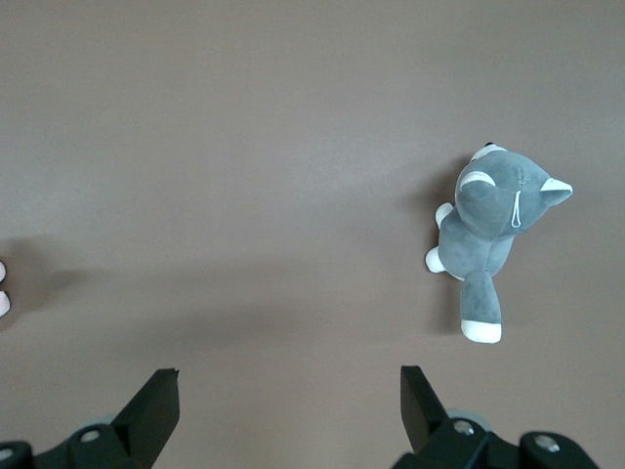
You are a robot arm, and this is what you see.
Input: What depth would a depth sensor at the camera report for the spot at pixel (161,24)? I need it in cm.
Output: 57.7
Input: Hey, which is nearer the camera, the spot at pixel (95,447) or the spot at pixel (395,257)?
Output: spot at pixel (95,447)
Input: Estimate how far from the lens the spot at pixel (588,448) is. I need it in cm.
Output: 64.9
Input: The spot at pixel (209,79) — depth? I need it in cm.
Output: 58.5
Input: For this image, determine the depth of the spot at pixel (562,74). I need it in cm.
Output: 60.1
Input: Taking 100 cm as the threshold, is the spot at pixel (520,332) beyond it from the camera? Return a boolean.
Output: False
